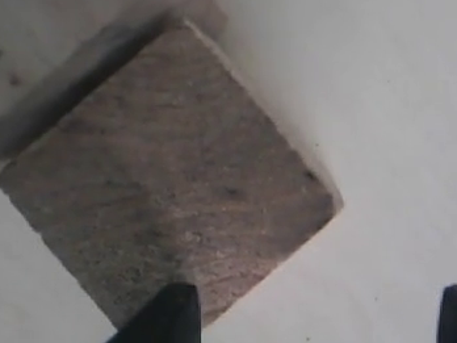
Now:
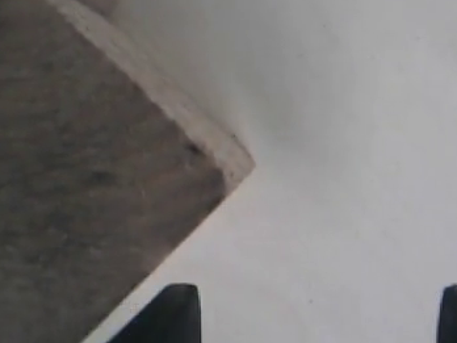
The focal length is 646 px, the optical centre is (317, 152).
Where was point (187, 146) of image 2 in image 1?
[305, 173]
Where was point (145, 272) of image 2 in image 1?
[261, 276]
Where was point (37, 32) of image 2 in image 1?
[193, 69]
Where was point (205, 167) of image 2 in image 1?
[318, 192]
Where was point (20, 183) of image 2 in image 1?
[166, 192]
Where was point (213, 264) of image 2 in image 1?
[290, 278]
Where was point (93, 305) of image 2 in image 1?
[216, 300]
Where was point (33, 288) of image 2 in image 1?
[168, 281]
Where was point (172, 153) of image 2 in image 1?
[293, 177]
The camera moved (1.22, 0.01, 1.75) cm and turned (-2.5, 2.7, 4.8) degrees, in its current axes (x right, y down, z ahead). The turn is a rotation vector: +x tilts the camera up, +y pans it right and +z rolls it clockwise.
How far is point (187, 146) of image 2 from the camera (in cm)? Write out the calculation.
In image 1: (305, 173)
Lens distortion: small
Without the rotation = (305, 173) rotated by (2.5, -2.7, -4.8) degrees = (275, 147)
Shift in x = 275 - 187 = 88 px
Pixels from centre = 275 - 317 = -42 px
Depth = (focal length × move right - pixels from centre × move ahead) / shift = (646 × 1.22 - (-42) × 1.75) / 88 = (788.12 - (-73.5)) / 88 = 861.62 / 88 = 9.8 cm
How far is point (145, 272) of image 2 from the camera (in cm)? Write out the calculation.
In image 1: (261, 276)
Lens distortion: small
Without the rotation = (261, 276) rotated by (2.5, -2.7, -4.8) degrees = (240, 253)
Shift in x = 240 - 145 = 95 px
Pixels from centre = 240 - 317 = -77 px
Depth = (focal length × move right - pixels from centre × move ahead) / shift = (646 × 1.22 - (-77) × 1.75) / 95 = (788.12 - (-134.75)) / 95 = 922.87 / 95 = 9.7 cm
